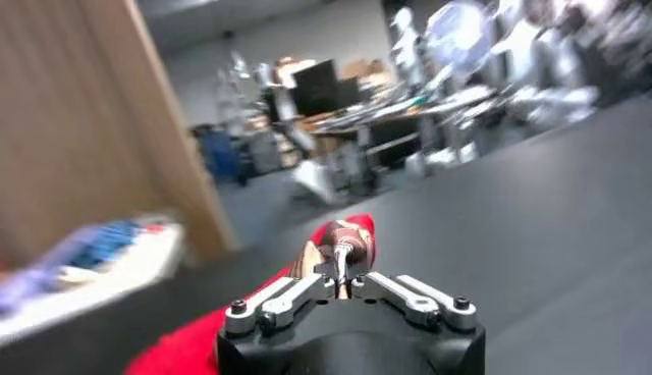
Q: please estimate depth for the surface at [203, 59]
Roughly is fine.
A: approx. 6.9 m
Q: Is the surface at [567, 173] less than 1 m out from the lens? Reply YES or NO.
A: YES
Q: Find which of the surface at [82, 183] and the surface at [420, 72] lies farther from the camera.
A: the surface at [420, 72]
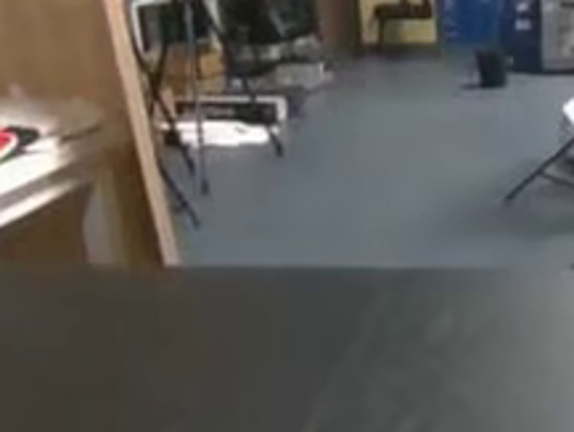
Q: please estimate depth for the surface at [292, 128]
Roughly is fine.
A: approx. 5.0 m
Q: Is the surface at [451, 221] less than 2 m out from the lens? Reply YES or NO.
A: NO
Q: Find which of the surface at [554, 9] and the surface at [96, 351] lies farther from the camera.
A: the surface at [554, 9]
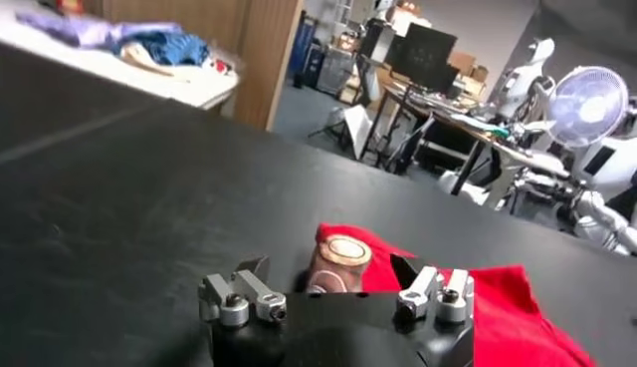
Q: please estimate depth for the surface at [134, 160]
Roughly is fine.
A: approx. 0.4 m
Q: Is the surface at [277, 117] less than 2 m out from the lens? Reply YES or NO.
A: NO
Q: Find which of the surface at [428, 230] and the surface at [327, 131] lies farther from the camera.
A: the surface at [327, 131]
